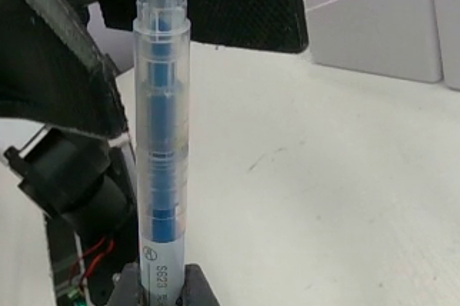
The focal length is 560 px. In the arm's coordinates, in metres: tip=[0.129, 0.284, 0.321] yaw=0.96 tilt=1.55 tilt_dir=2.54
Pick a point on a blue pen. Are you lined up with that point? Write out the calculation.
Blue pen: pixel (157, 126)
Going straight down, the gripper lands at: (167, 260)
Error right in the image: about 0.026 m
Error up in the image: about -0.014 m (measured in the arm's xy plane; from this camera angle, the point appears above the landing spot)
Image right, in the arm's axes = (cos(yaw), sin(yaw)) = (cos(0.96), sin(0.96)) = (0.574, 0.819)
Image up, in the arm's axes = (-sin(yaw), cos(yaw)) = (-0.819, 0.574)
Move = error right * image right + error up * image up = 0.026 * (0.574, 0.819) + (-0.014) * (-0.819, 0.574) = (0.026, 0.013) m
New position = tip + move = (0.129, 0.284) + (0.026, 0.013) = (0.155, 0.297) m
Length of the move = sqrt(0.026^2 + 0.013^2) = 0.029 m
Lined up (within 0.02 m)? 0.029 >= 0.02, so no
